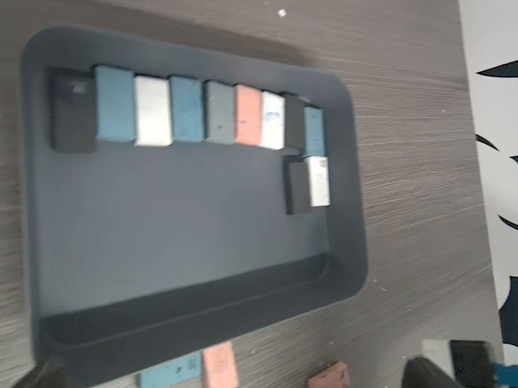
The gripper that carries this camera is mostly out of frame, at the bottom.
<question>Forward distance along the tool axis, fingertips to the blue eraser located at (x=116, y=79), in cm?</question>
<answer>17.7 cm</answer>
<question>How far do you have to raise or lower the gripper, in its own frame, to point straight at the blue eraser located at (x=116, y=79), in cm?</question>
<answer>Up 3.9 cm</answer>
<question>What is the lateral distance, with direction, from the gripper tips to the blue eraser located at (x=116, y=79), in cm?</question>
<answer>Left 7.5 cm</answer>
